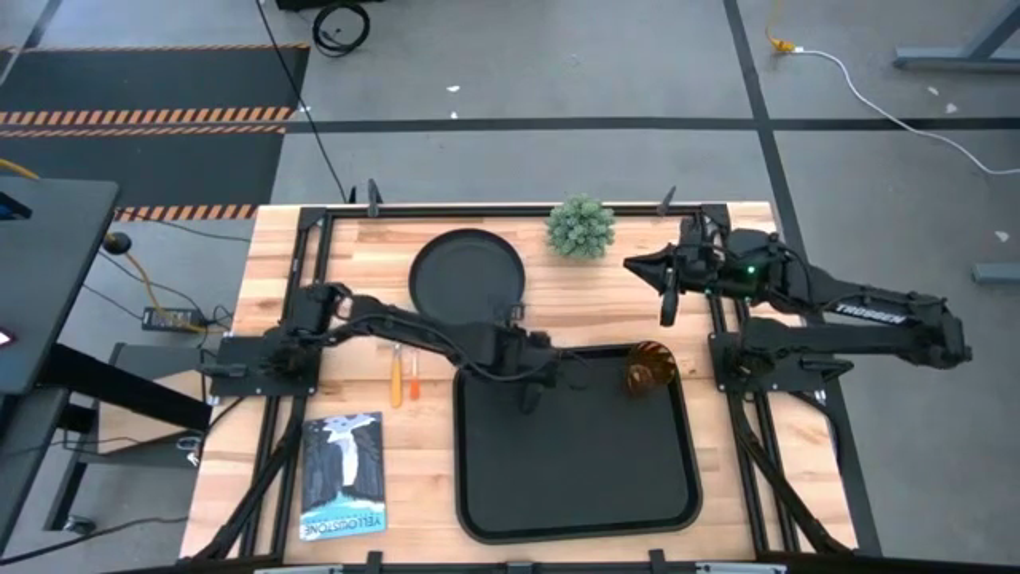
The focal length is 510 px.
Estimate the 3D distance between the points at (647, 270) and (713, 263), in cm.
9.8
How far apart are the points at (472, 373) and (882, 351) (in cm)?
65.9
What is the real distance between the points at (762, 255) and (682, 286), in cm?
13.7
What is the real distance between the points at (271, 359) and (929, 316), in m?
1.025
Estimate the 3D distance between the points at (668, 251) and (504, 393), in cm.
38.2
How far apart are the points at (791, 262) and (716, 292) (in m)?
0.113
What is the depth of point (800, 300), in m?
0.729
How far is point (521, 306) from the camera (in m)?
0.904
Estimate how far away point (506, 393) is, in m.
0.926
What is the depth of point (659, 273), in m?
0.797
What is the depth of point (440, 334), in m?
0.732
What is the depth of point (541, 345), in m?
0.880
